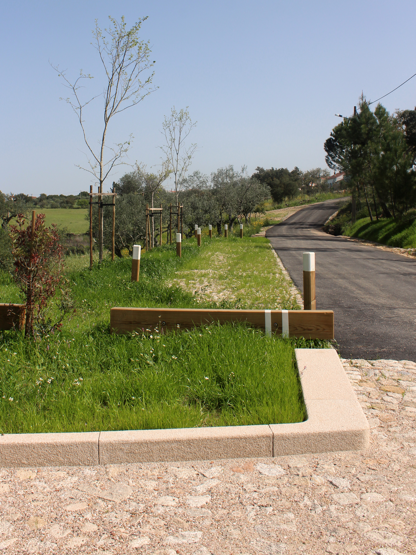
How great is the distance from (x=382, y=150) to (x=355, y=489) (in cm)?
2647

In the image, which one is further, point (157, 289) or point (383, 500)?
point (157, 289)

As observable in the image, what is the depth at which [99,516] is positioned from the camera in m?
2.33

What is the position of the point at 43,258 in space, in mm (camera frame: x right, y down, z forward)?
(-1824, -215, 4727)

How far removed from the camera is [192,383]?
3.77m

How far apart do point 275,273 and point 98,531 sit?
983 centimetres

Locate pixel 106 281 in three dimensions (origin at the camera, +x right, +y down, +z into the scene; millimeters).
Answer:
(-2071, 87, 8734)

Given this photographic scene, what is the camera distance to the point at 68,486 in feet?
8.72

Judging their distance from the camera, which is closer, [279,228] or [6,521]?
[6,521]

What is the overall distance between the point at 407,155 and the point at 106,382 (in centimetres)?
2524

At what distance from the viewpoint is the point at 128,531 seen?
86.6 inches

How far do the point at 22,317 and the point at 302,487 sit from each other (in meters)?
3.76

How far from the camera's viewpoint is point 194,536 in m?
2.16

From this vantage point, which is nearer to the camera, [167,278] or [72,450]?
[72,450]

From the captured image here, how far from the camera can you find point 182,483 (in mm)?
2648

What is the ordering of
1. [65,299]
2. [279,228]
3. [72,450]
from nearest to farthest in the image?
[72,450]
[65,299]
[279,228]

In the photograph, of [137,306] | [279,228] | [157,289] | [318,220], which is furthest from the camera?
[318,220]

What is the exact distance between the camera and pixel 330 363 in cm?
427

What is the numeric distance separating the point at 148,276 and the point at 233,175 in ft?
110

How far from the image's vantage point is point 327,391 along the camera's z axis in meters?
3.61

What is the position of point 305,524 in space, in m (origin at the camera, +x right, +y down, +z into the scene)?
(0.51, 1.30, 2.24)

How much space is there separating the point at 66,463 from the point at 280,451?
1468 mm

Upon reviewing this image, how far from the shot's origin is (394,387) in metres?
4.12
